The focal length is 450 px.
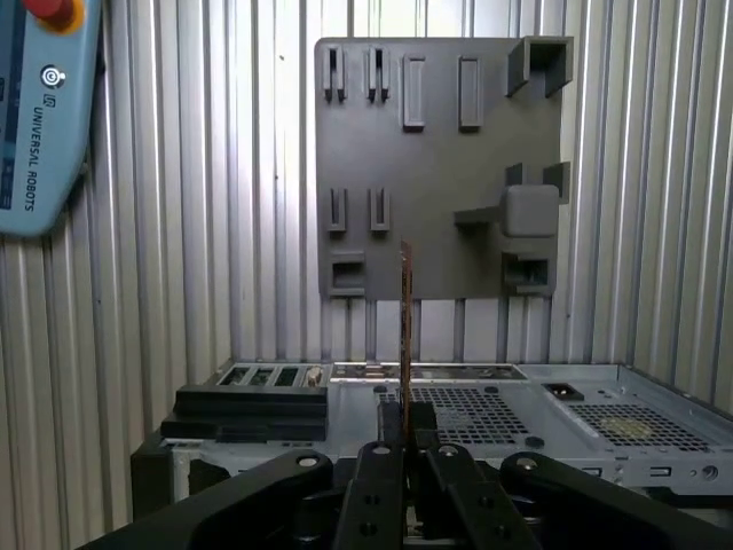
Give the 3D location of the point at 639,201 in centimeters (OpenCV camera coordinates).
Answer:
(23.9, -6.9, 39.4)

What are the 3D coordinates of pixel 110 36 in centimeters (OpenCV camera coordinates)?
(-21.0, -19.9, 36.5)

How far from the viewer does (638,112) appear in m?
0.39

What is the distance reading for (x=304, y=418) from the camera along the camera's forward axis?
253 mm

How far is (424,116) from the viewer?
0.37 metres

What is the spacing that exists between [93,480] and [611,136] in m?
0.55

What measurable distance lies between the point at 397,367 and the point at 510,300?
0.381ft

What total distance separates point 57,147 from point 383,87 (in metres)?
0.26

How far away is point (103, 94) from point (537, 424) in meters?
0.41

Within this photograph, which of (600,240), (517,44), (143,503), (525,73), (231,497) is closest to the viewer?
(231,497)

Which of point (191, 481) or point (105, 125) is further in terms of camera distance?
point (105, 125)

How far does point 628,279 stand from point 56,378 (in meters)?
0.52

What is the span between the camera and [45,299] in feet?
1.27

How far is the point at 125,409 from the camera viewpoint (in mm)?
400

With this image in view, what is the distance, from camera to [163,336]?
1.291 ft

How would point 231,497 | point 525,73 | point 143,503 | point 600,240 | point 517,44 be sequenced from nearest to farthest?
point 231,497, point 143,503, point 525,73, point 517,44, point 600,240

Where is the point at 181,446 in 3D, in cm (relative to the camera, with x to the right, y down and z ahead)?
(-9.8, 8.8, 23.8)

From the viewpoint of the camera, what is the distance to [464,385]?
0.34 metres

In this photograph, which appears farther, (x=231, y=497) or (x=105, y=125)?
(x=105, y=125)

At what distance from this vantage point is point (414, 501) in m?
0.12

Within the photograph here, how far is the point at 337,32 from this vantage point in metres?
0.37

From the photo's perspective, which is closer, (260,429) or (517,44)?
(260,429)

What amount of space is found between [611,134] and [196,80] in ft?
1.16
